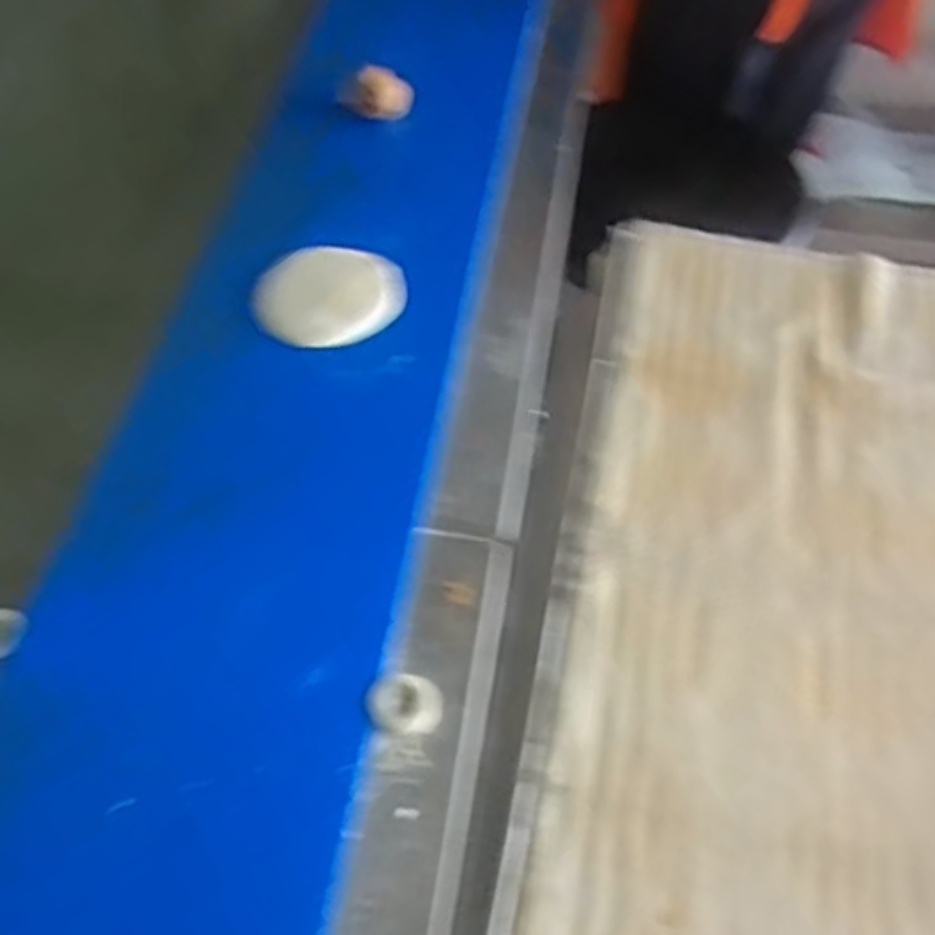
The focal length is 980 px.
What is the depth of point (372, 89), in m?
0.79
